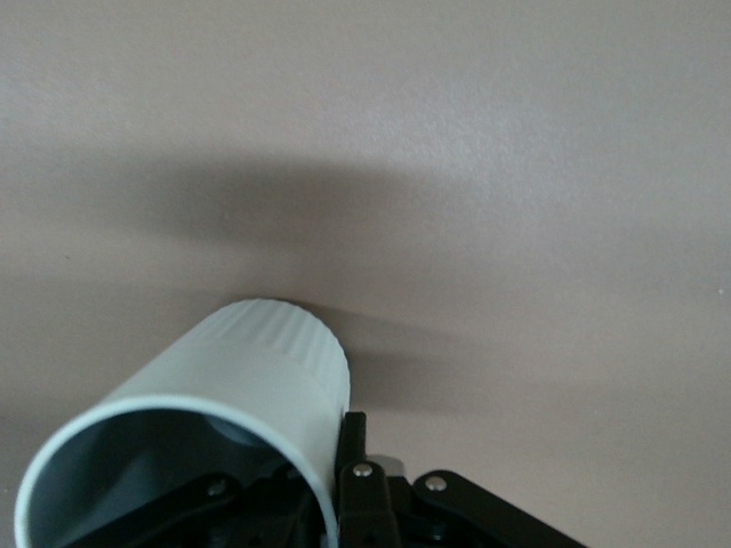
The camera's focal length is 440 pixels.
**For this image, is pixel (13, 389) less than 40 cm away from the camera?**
yep

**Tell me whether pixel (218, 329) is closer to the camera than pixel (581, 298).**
yep

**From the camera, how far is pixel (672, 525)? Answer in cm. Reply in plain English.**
I'd estimate 21.3 cm.

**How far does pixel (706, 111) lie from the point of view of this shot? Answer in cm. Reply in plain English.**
Close to 16.9 cm.

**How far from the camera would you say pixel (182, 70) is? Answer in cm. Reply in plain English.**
It's about 17.0 cm away.

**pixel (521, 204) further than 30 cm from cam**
nope

